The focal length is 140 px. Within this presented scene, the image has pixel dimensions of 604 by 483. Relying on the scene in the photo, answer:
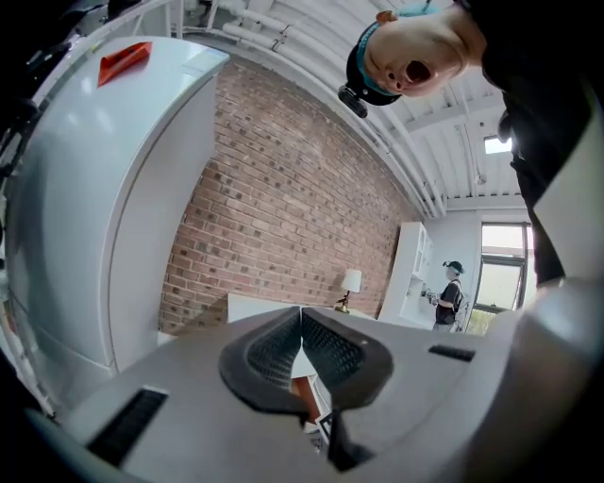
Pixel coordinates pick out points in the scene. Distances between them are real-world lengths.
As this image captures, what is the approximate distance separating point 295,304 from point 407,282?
1.368 meters

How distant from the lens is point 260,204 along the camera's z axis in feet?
2.867

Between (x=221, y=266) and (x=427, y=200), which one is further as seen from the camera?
(x=427, y=200)

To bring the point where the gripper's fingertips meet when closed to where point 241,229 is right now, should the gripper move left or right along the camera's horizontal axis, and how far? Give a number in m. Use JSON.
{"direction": "left", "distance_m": 0.376}

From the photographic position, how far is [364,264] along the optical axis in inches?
56.73

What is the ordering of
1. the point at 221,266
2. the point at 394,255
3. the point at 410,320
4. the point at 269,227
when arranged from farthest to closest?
the point at 394,255 → the point at 410,320 → the point at 269,227 → the point at 221,266

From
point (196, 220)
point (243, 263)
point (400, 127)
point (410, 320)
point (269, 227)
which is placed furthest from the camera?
point (410, 320)

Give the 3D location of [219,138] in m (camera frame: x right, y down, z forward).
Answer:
(-0.515, -0.630, 0.708)

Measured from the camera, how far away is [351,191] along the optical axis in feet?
4.207

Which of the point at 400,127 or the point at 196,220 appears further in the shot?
the point at 400,127

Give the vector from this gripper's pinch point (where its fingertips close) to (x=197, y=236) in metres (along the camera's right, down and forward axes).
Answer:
(-0.596, -0.064, 0.590)

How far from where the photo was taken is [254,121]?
0.801m

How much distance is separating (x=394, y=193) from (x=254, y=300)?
211.7cm

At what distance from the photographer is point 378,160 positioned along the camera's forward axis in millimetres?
1532

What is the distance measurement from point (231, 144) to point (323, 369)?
3.488 feet

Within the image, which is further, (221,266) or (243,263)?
(243,263)

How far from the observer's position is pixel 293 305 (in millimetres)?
1013

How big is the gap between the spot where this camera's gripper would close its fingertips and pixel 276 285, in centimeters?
90.9

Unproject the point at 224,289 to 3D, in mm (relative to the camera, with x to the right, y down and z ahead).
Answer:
(-475, 314, 781)

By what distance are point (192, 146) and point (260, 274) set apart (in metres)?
0.777

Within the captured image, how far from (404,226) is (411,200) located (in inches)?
34.36

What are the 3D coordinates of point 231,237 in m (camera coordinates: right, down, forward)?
(-0.418, -0.006, 0.799)

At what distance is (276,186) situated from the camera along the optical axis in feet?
3.024

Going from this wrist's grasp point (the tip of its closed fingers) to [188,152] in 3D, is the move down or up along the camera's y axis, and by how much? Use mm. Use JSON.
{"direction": "up", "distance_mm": 352}

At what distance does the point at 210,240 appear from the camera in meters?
0.739

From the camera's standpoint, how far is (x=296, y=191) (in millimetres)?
1000

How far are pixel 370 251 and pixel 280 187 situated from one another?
1.168m
